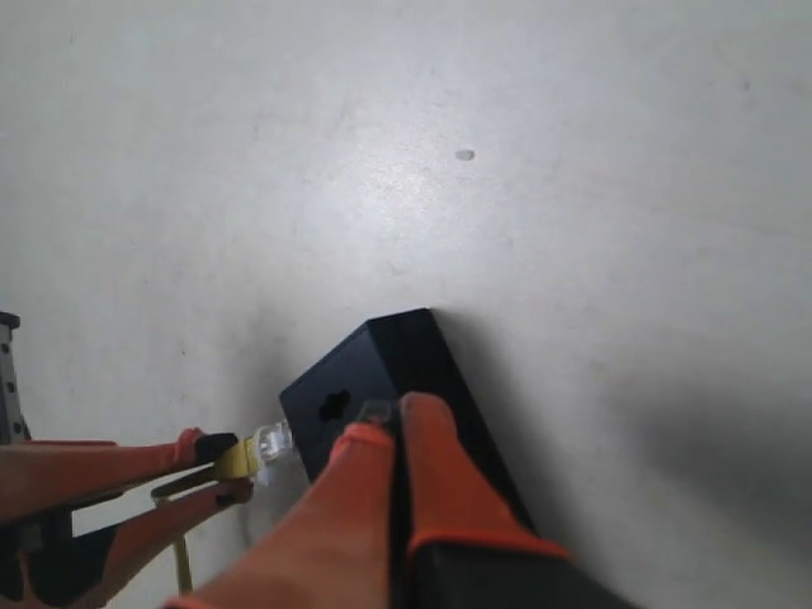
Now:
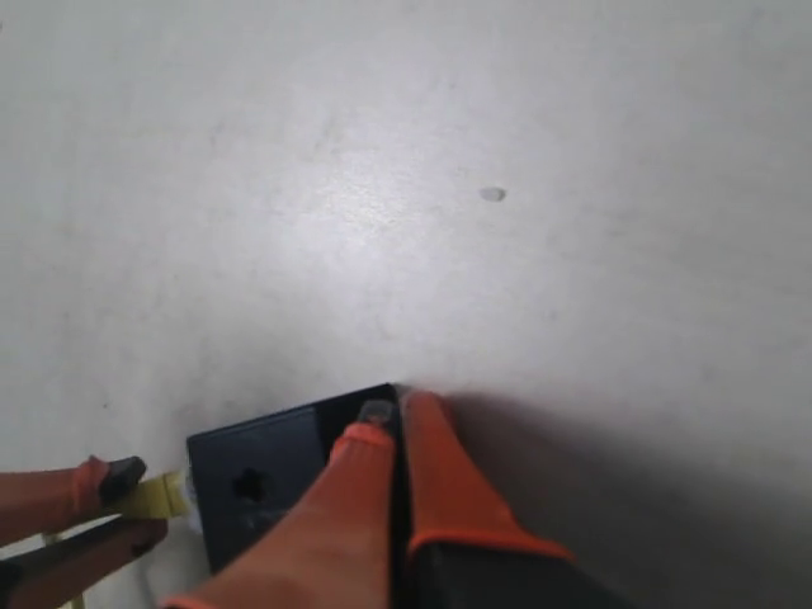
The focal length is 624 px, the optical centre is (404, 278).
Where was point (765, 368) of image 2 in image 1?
[651, 267]
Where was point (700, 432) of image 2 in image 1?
[612, 318]
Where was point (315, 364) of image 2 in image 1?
[344, 300]
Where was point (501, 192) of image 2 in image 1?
[471, 153]
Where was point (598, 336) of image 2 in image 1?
[542, 256]
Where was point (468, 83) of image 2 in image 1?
[443, 69]
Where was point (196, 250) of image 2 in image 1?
[247, 217]
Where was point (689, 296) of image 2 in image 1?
[600, 220]
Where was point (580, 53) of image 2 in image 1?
[520, 43]
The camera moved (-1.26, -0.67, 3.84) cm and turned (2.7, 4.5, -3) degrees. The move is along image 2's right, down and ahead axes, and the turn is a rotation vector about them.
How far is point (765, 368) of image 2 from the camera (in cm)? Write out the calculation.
Match in image 1: (651, 267)
Lens distortion: small
Corrected for the turn = (651, 267) rotated by (-2.7, -4.5, 3) degrees = (596, 308)
Shift in x = 596 - 765 = -169 px
Pixels from centre = 596 - 404 = 192 px
Depth = (focal length * move right - pixels from centre * move ahead) / shift = (624 * (-1.26) - 192 * 3.84) / (-169) = (-786.24 - 737.28) / (-169) = -1523.52 / (-169) = 9.0 cm
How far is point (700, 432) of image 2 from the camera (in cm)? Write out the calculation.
Match in image 1: (612, 318)
Lens distortion: small
Corrected for the turn = (612, 318) rotated by (-2.7, -4.5, 3) degrees = (557, 356)
Shift in x = 557 - 700 = -143 px
Pixels from centre = 557 - 404 = 153 px
Depth = (focal length * move right - pixels from centre * move ahead) / shift = (624 * (-1.26) - 153 * 3.84) / (-143) = (-786.24 - 587.52) / (-143) = -1373.76 / (-143) = 9.6 cm
